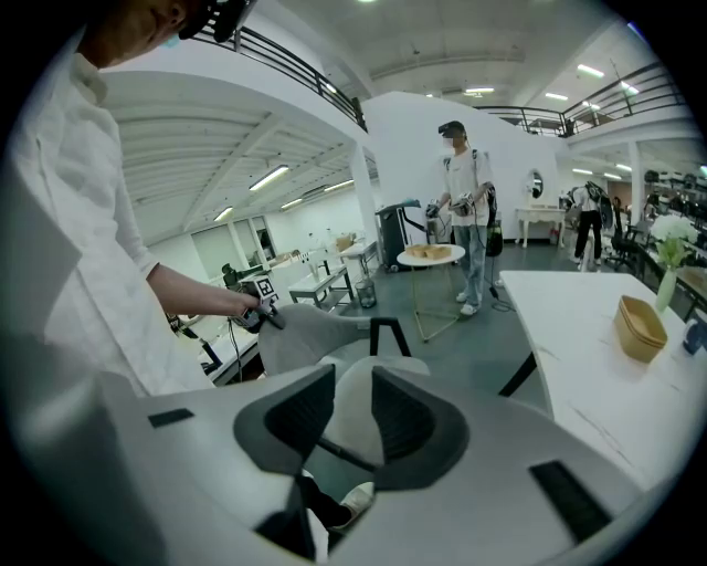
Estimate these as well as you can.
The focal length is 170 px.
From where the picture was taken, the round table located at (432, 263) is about 0.96 m away.
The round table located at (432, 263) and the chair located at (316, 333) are 0.77 m apart.
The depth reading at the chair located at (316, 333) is 0.63 m.
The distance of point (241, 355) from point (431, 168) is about 4.00 m.
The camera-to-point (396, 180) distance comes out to 3.14 m.
